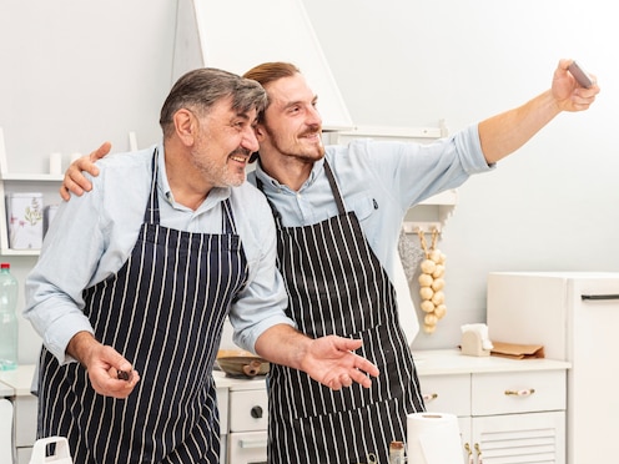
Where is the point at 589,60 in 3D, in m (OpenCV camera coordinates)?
(1.25, -0.76, 4.47)

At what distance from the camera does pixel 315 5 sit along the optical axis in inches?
155

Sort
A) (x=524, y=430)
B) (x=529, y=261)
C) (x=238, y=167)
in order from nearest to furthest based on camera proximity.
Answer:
(x=238, y=167)
(x=524, y=430)
(x=529, y=261)

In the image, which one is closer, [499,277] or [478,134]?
[478,134]

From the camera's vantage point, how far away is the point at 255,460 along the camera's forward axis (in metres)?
3.13

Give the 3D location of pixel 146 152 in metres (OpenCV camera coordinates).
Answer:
(-0.36, -0.18, 2.19)

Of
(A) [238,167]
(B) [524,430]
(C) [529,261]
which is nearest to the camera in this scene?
(A) [238,167]

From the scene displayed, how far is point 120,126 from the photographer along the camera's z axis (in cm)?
358

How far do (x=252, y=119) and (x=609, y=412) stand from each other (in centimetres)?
223

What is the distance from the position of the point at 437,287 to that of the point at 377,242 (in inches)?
66.6

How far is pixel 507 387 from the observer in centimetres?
358

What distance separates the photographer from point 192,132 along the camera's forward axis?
2.11 meters

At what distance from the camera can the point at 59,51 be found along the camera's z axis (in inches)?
138

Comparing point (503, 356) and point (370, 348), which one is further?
point (503, 356)

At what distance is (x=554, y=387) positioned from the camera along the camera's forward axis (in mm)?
3662

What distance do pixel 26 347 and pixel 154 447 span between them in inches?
61.4

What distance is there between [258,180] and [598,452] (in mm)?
2011

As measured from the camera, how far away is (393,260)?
2480 millimetres

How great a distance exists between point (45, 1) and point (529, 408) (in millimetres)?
2256

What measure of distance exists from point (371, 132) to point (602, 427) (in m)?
1.42

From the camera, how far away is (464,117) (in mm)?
4222

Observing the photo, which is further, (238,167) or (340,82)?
(340,82)

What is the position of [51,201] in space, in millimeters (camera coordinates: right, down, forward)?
(-906, -107, 3477)
